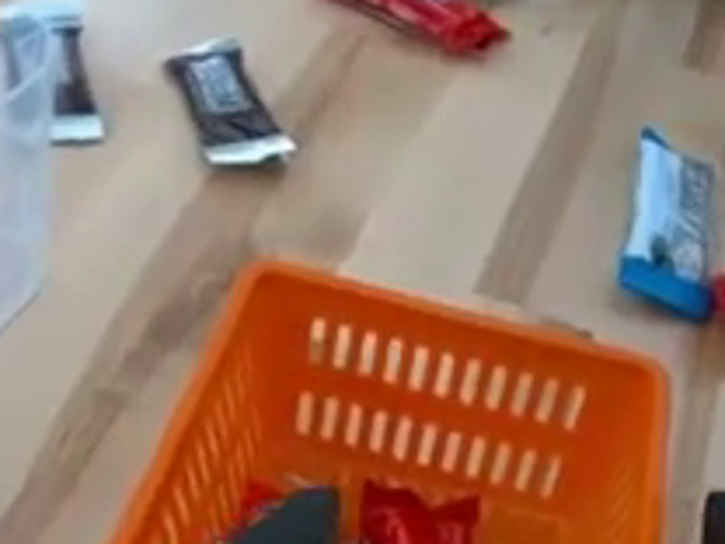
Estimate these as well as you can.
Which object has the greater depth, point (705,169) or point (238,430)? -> Point (705,169) is deeper.
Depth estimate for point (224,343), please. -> Roughly 10.8 in from the viewpoint.
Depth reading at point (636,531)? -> It's 9.9 in away.
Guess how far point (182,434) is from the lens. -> Roughly 10.0 in from the viewpoint.
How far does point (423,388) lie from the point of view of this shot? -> Maybe 11.9 in.
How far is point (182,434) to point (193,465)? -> Straight line: 0.5 in.
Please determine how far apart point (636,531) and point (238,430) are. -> 4.1 in
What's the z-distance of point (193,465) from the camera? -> Close to 10.3 in.
